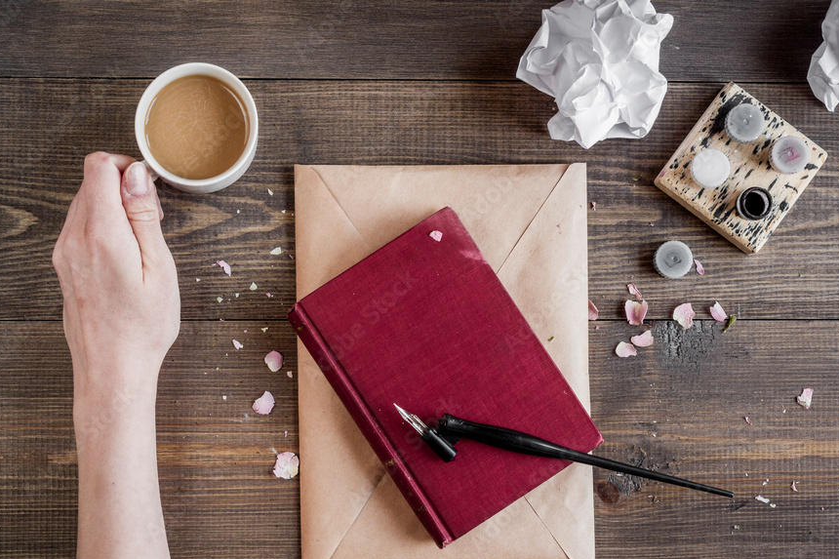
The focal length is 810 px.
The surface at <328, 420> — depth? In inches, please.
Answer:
Approx. 18.4 in.
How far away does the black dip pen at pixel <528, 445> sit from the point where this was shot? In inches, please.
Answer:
Approx. 17.3 in.
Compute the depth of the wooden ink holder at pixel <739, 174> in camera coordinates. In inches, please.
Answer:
Approx. 18.9 in.
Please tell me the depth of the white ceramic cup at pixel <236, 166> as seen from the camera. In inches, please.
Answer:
Approx. 17.3 in.
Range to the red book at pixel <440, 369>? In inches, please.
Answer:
Approx. 17.9 in.
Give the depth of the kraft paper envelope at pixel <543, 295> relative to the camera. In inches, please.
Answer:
Approx. 18.7 in.
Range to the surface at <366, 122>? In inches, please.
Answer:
Approx. 18.9 in.
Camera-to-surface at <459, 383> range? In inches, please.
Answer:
Approx. 17.9 in.
